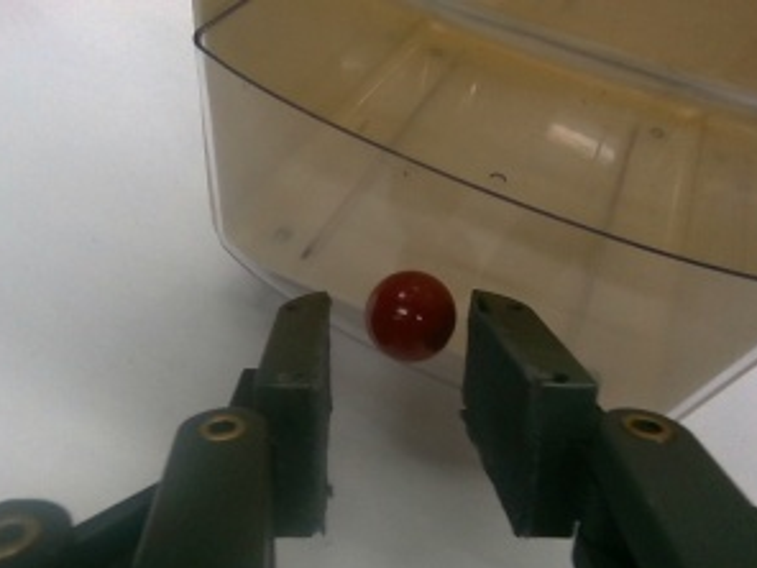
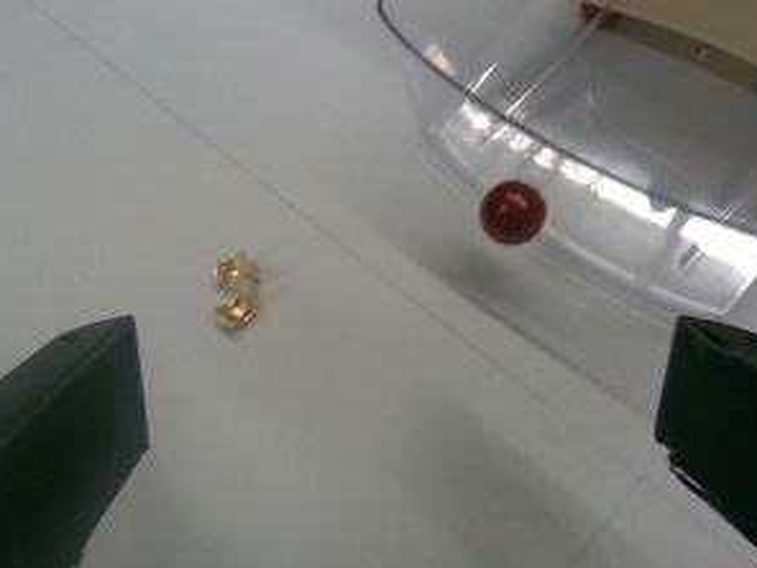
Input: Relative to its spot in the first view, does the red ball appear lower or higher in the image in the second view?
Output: higher
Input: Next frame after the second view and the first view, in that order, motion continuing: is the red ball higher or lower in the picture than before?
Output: lower
